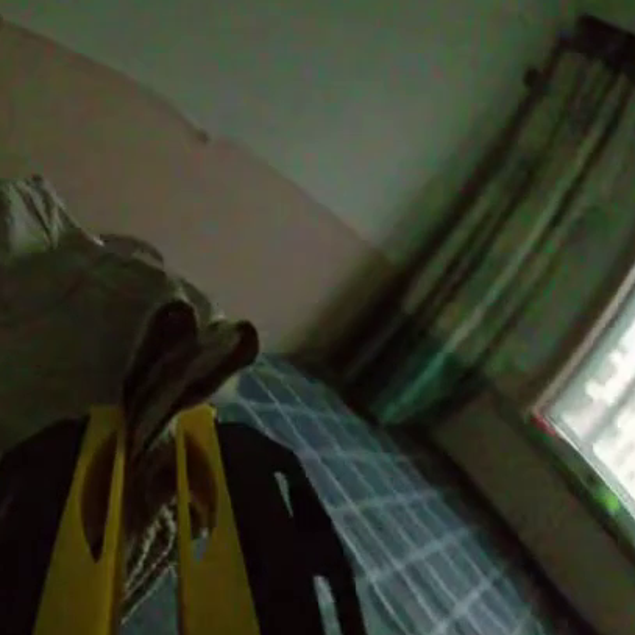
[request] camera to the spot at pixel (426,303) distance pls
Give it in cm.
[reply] 185.1 cm
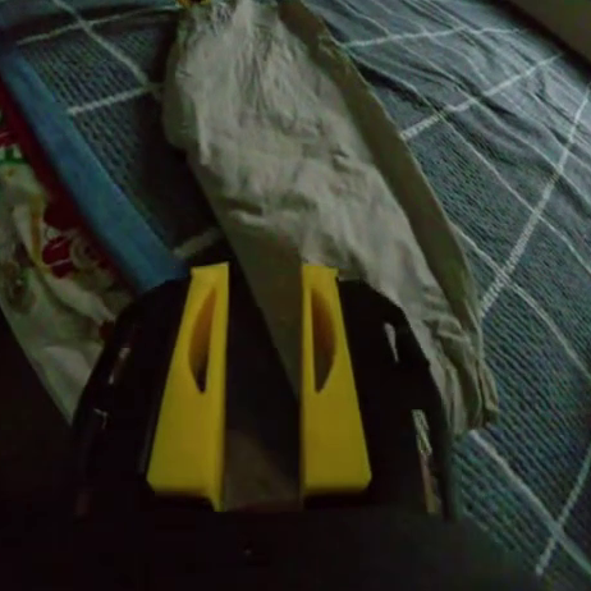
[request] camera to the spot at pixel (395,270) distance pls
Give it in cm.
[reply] 23.8 cm
